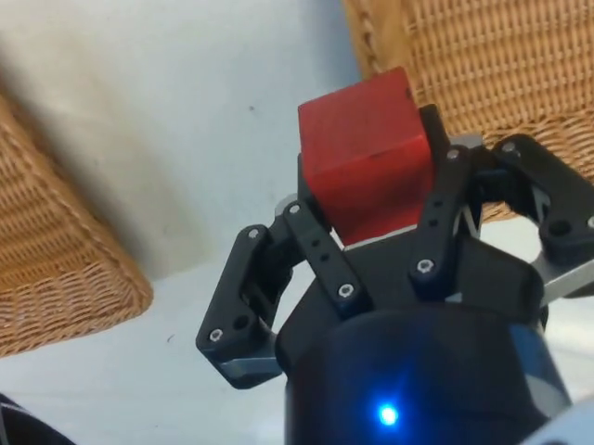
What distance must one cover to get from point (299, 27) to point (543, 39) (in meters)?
0.155

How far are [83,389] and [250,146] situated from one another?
0.420m

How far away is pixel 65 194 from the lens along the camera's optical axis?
373 mm

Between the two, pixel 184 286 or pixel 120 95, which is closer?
pixel 120 95

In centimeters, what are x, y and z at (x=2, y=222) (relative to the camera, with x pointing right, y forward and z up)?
(-23.1, 44.5, 0.7)

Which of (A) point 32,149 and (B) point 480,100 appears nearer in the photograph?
(A) point 32,149

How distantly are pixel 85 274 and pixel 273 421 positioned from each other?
384 mm

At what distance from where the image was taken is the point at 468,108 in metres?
0.395

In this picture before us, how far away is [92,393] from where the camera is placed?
2.243 ft

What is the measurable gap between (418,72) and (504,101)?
0.222ft

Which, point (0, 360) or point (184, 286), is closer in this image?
point (184, 286)

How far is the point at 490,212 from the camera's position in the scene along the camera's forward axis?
0.400m

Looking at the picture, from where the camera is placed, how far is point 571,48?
14.46 inches

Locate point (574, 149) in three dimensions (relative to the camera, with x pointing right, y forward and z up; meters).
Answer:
(0.194, 0.400, 0.058)

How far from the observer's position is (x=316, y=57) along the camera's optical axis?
37.3cm

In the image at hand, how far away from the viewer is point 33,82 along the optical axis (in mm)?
376

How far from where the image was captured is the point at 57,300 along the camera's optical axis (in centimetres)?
49.0
